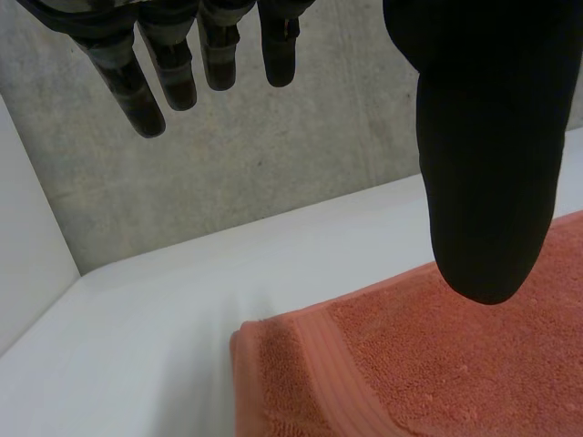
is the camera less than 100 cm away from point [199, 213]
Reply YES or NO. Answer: YES
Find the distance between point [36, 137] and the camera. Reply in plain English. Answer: Estimated at 55.1 cm.
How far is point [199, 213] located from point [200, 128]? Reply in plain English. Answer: Estimated: 14.4 cm.
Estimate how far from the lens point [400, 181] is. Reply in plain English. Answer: Maybe 65.1 cm.
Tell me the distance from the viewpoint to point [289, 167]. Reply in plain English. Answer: Estimated at 63.1 cm.
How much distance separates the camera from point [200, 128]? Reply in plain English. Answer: 59.0 cm, roughly.
